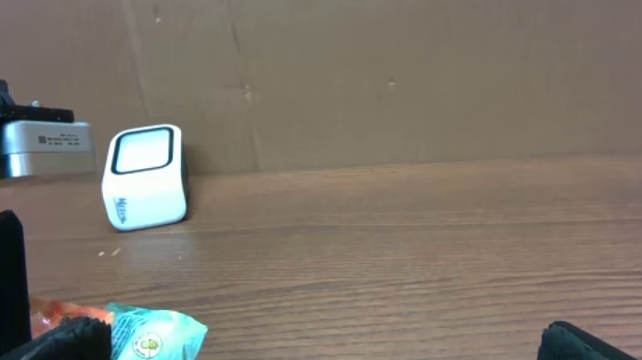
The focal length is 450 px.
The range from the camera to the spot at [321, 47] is 23 inches.
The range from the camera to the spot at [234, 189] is 24 inches.
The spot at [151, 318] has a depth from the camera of 8 inches.
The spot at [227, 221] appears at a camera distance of 21 inches.
